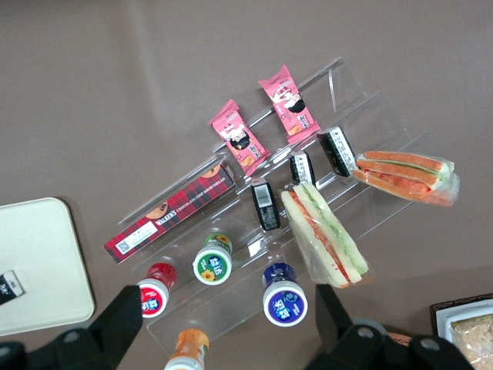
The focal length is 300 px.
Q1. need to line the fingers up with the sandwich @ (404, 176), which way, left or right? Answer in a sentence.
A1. Measured against the claw, the sandwich @ (404, 176) lies right.

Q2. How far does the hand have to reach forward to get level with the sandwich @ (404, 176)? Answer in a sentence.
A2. The gripper's remaining advance to be level with the sandwich @ (404, 176) is 202 mm.

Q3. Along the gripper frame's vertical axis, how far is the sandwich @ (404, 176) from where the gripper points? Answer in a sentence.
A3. The up/down offset of the sandwich @ (404, 176) from the tool axis, in the gripper's own frame, is 39 mm up.

